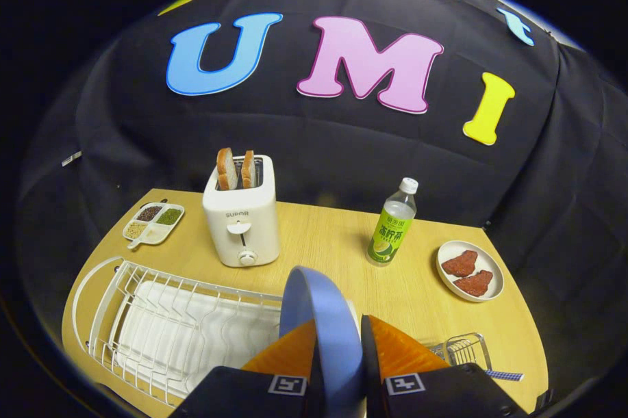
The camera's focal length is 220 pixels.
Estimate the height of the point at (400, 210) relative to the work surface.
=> about 15.1 centimetres
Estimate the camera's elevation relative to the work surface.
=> about 34.6 centimetres
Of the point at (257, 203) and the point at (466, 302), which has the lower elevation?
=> the point at (466, 302)
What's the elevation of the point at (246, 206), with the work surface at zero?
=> about 15.1 centimetres
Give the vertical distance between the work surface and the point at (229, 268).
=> about 0.0 centimetres
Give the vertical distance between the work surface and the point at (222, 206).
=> about 15.3 centimetres
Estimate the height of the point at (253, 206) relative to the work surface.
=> about 15.0 centimetres
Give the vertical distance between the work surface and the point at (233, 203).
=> about 15.6 centimetres
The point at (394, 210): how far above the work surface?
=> about 14.7 centimetres
